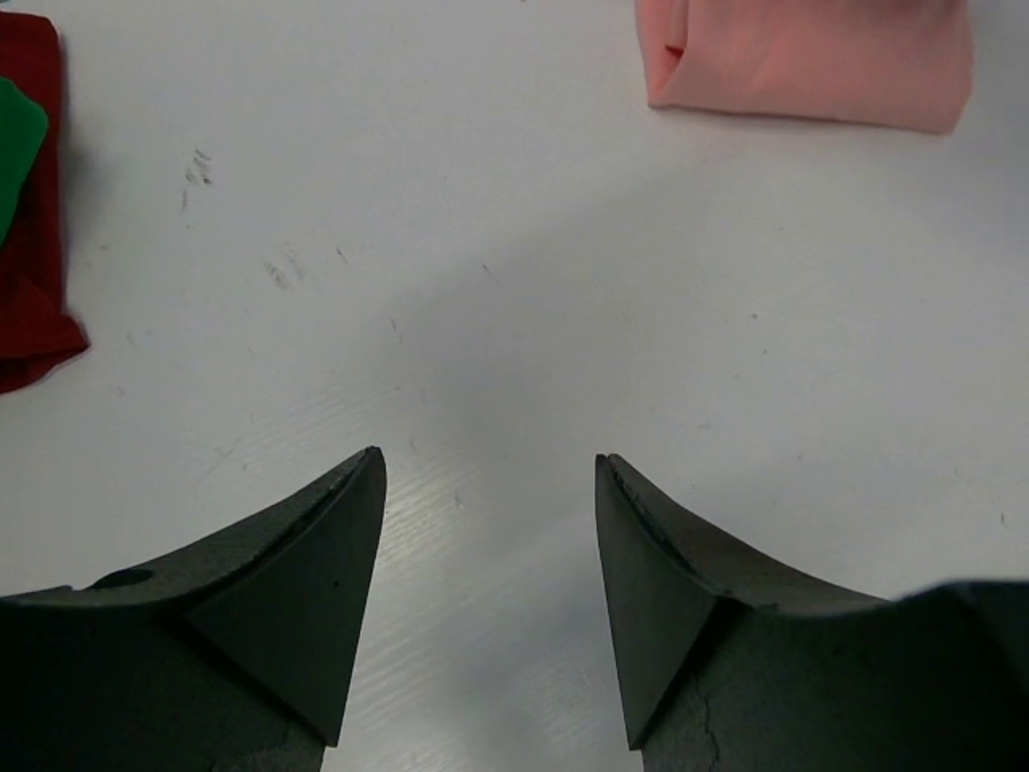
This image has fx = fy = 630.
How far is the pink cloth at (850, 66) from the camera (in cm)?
41.4
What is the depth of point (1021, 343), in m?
0.39
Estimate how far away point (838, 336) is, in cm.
37.8
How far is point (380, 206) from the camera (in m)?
0.38
